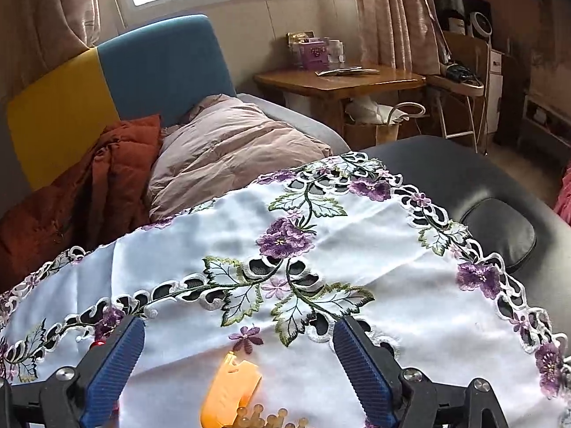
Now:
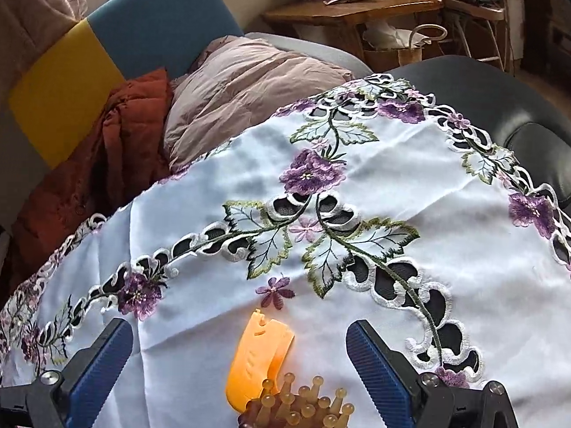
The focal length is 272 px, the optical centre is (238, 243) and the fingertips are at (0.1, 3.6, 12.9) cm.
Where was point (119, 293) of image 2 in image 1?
[97, 325]
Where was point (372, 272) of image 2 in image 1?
[331, 327]
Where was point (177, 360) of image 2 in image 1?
[151, 392]
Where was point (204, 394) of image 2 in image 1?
[175, 424]
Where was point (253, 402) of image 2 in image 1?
[227, 427]
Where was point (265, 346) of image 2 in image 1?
[236, 383]
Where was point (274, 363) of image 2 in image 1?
[244, 398]
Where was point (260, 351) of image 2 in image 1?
[232, 386]
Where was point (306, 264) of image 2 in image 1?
[274, 317]
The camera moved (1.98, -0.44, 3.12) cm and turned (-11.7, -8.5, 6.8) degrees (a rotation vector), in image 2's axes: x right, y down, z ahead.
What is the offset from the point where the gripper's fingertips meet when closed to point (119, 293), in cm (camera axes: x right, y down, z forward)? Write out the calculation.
In image 1: (97, 325)
Lens distortion: too large to triangulate
Depth ~ 27.2 cm
Right of the camera ~ -12.9 cm
Down from the camera ~ 5.4 cm
From the fingertips = (right, down, depth) - fingertips = (-12.9, 5.4, 27.2) - (0.1, 3.6, 12.9) = (-13.0, 1.8, 14.3) cm
Is that point where the fingertips would close? no
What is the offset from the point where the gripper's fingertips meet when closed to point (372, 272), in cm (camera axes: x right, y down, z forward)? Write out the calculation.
In image 1: (331, 327)
Lens distortion: too large to triangulate
Depth ~ 17.9 cm
Right of the camera ~ 9.7 cm
Down from the camera ~ 2.1 cm
From the fingertips = (right, down, depth) - fingertips = (9.7, 2.1, 17.9) - (0.1, 3.6, 12.9) = (9.6, -1.5, 5.0) cm
Is that point where the fingertips would close? no
